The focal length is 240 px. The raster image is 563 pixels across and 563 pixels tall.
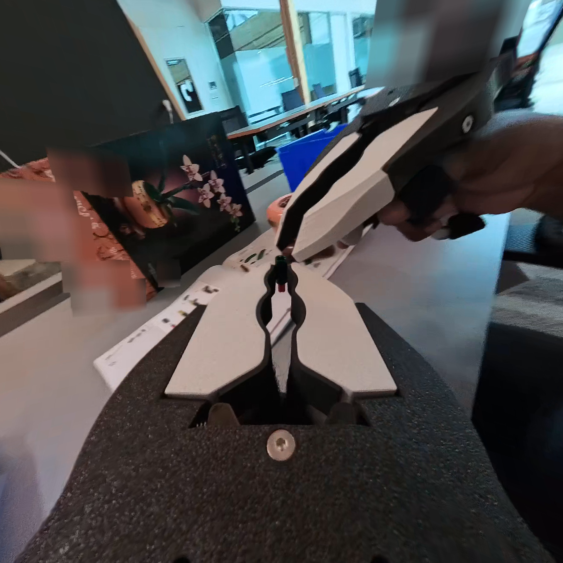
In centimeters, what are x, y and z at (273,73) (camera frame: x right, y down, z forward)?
(-17.3, -431.4, 489.8)

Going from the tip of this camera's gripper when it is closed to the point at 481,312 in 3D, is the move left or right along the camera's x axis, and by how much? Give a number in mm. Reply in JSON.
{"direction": "right", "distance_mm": 160}

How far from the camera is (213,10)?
4053 mm

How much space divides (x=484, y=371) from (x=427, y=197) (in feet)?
0.795

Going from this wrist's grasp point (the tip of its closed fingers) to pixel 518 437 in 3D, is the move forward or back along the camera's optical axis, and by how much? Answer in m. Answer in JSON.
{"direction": "forward", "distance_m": 0.062}

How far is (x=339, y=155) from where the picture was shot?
0.140m

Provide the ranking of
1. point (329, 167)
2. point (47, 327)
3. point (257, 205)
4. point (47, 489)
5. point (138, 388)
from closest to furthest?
point (138, 388)
point (329, 167)
point (47, 489)
point (47, 327)
point (257, 205)

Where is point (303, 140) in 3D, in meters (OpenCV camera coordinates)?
(0.046, -0.298, 0.498)

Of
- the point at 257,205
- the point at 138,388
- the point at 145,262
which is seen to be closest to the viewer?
the point at 138,388

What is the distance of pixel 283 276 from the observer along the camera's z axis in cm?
13.3

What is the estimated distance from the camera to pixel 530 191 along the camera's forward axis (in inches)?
5.57

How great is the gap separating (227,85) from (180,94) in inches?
44.39

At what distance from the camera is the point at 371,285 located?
248 mm

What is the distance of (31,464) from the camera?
0.188m

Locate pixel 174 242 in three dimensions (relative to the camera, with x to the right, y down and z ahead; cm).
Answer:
(-16.2, -6.0, 36.0)

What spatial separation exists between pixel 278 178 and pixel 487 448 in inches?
28.59

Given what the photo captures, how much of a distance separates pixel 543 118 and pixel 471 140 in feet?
0.150

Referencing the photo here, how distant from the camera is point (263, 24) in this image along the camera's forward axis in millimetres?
4415

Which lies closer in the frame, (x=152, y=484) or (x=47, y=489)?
(x=152, y=484)

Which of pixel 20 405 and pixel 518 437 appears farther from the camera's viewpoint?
pixel 20 405

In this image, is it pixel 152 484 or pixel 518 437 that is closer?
pixel 152 484

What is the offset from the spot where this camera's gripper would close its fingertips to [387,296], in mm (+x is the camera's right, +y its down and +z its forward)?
(103, 24, 85)

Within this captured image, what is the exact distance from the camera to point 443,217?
168mm

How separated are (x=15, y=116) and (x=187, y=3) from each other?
6071 millimetres

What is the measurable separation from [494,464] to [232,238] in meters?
0.439

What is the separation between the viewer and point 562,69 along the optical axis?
3.372 metres

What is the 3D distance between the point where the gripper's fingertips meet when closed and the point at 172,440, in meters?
0.106
